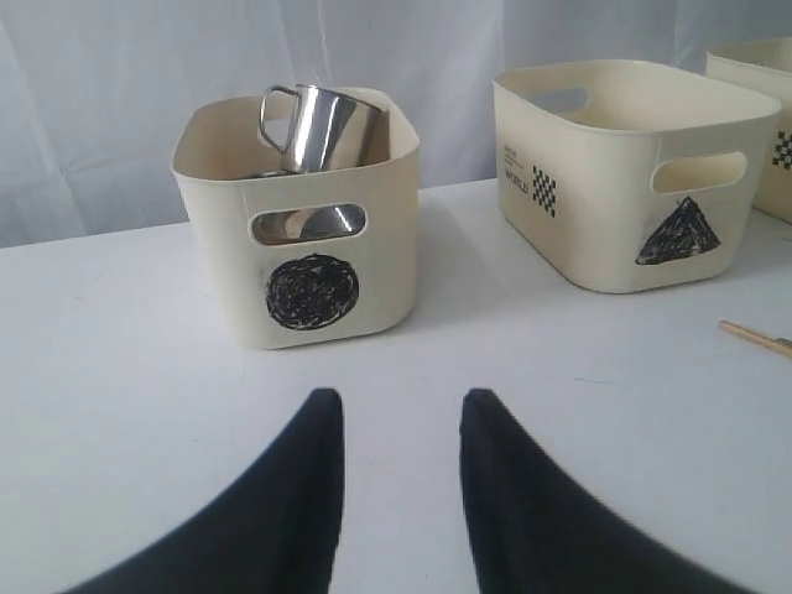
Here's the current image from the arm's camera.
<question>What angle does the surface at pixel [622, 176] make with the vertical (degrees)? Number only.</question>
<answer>3</answer>
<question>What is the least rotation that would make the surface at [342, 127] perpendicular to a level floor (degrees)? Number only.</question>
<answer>4</answer>
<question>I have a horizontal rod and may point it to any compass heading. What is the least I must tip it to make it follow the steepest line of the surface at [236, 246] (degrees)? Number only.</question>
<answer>84</answer>
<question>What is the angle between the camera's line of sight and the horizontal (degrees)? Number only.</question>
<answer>31</answer>
